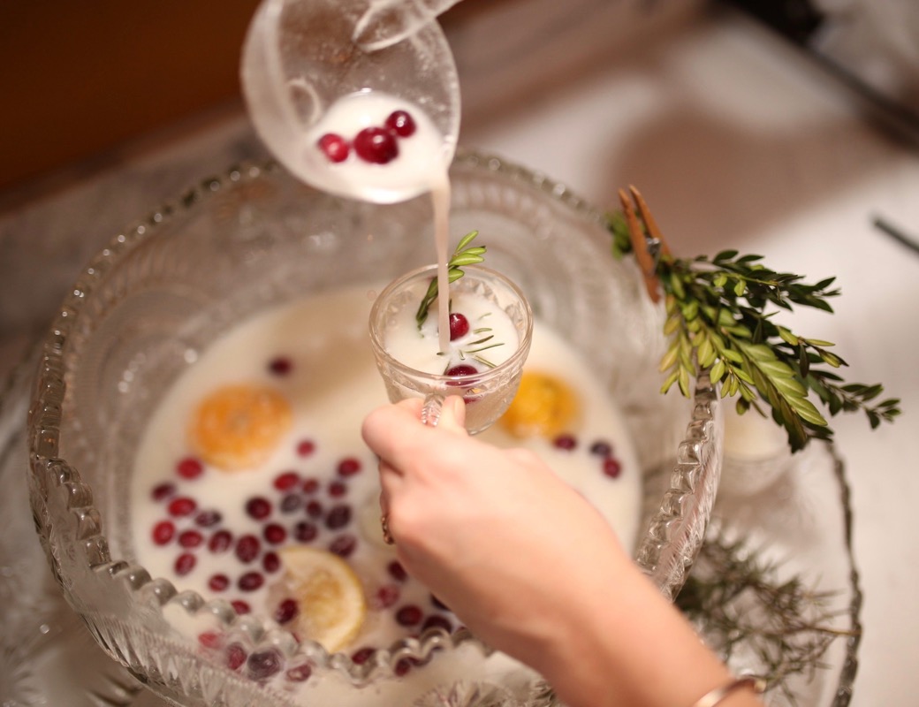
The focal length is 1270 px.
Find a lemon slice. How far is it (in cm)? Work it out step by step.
Position in the image: (324, 596)
Opposite edges: (301, 547), (346, 643)
Size in the image = √((346 − 301)² + (643 − 547)²) = 106 px
Physical size ≈ 5.2 cm
Distance = focal length × physical size / size in the image = 1270 × 5.2 / 106 = 62.3 cm
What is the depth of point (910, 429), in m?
0.71
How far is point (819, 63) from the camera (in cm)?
88.2
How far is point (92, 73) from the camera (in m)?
0.66
